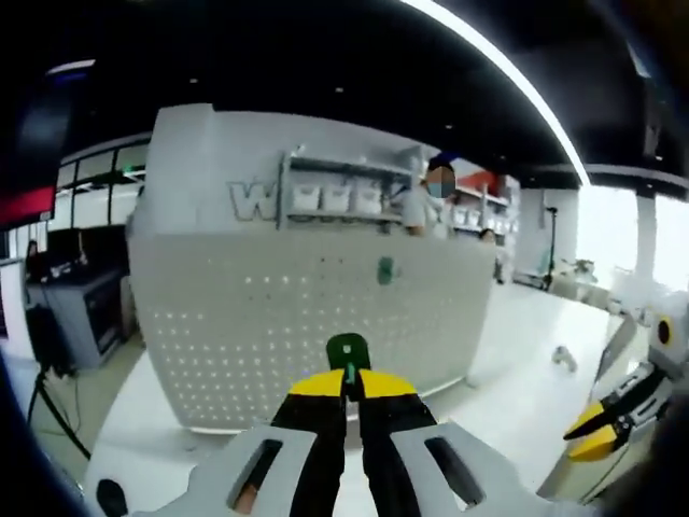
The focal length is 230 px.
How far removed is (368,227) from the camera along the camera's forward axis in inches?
118.82

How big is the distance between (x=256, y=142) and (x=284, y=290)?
2679 mm

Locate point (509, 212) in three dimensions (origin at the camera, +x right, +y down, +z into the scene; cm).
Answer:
(330.6, -103.2, 374.5)

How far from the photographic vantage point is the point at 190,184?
6.570 ft

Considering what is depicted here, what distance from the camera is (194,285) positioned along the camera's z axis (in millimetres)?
261

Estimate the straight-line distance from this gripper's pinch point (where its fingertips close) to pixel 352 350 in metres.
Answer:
0.006

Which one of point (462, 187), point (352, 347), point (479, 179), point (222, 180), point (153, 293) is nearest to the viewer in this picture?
point (352, 347)

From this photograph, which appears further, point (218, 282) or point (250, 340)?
point (250, 340)

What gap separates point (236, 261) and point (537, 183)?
5.548 metres

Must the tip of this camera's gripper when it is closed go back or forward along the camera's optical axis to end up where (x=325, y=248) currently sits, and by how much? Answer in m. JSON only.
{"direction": "forward", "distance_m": 0.196}

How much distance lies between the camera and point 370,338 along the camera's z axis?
0.376 meters

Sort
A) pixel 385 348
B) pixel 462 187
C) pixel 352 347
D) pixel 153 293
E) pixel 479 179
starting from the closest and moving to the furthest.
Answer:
pixel 352 347, pixel 153 293, pixel 385 348, pixel 462 187, pixel 479 179

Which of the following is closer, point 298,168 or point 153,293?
point 153,293

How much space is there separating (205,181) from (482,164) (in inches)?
180.74

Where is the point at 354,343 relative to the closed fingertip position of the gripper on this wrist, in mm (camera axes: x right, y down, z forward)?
(7, -5, 2)

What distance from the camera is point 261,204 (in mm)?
2505

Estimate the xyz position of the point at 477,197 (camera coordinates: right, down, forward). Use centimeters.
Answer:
(215.1, -108.8, 325.6)

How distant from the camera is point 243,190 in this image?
7.830 ft

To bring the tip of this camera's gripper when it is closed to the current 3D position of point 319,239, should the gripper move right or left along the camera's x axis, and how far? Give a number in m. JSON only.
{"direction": "left", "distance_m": 0.037}

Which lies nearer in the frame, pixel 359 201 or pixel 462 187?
pixel 359 201

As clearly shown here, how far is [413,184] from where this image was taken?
259.8 cm

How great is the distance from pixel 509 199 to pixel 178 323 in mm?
5185

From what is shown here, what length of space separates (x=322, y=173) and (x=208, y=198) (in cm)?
141.7

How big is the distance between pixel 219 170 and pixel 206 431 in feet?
8.724

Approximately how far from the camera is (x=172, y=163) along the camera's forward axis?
181.8cm

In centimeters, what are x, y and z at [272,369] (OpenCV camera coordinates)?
(-11.9, 16.9, 32.2)

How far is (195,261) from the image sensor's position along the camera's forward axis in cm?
25.7
